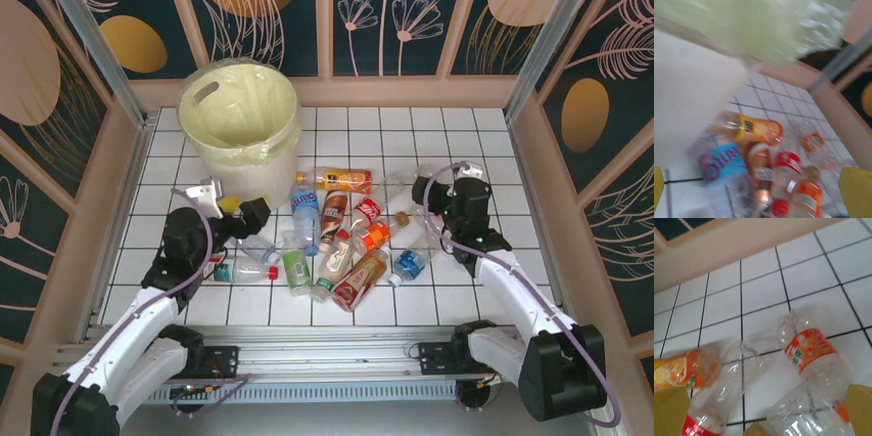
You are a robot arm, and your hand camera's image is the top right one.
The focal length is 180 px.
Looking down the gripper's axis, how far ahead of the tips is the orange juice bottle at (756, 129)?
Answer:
25.8 cm
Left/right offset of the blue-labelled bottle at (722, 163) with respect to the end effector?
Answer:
left 4.1 cm
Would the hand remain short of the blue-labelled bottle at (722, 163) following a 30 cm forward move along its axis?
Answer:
nope
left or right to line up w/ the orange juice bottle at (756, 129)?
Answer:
right
